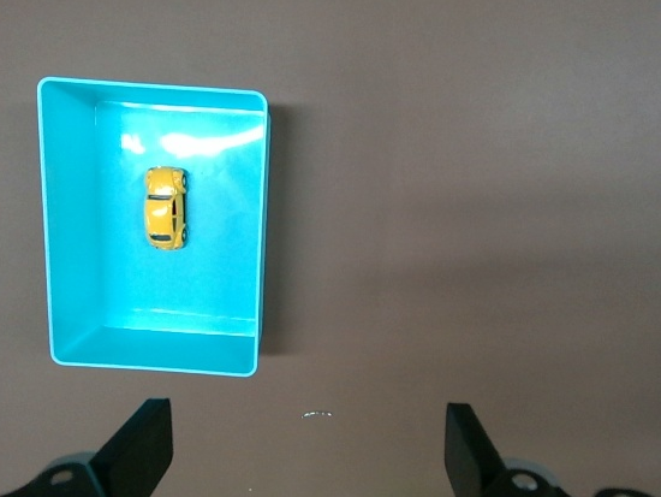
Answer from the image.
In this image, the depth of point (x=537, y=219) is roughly 61.3 centimeters.
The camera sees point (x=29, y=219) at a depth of 61.6 centimeters.
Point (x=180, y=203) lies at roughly 59.0 centimeters from the camera.
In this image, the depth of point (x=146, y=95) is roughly 54.0 centimeters.
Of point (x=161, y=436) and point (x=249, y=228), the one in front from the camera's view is point (x=161, y=436).
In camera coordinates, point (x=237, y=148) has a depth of 60.0 centimeters.
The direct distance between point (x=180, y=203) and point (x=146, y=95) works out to 13.2 centimeters.
